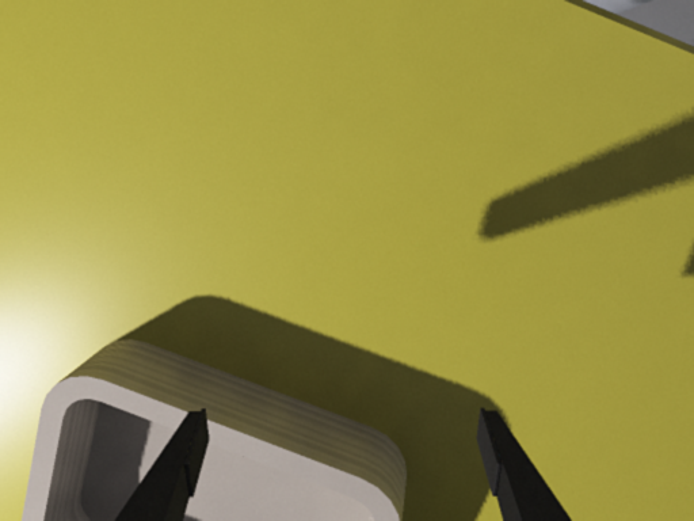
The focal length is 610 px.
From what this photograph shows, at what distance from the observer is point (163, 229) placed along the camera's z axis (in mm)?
187

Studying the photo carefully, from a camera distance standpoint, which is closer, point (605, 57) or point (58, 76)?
point (605, 57)

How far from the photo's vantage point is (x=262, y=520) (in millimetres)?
209

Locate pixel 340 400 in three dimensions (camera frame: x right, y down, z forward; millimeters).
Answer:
(-2, 45, 194)

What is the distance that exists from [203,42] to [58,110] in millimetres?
50

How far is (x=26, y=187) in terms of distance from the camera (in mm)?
191

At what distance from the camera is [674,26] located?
82.6 centimetres

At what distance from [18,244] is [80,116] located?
4.9 centimetres

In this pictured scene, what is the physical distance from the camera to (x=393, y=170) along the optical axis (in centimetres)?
17.1

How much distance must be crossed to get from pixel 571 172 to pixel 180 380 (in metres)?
0.129

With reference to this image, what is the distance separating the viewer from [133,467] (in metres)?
0.211

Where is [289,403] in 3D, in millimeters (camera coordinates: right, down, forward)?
(-18, 45, 193)

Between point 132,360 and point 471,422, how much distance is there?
0.351 feet

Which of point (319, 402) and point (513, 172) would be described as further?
point (319, 402)

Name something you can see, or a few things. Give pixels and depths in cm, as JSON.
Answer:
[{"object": "tray", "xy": [241, 419], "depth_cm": 17.8}]

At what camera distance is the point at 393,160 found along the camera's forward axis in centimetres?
17.0

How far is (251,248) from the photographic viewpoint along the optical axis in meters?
0.184

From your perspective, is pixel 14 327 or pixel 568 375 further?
pixel 14 327
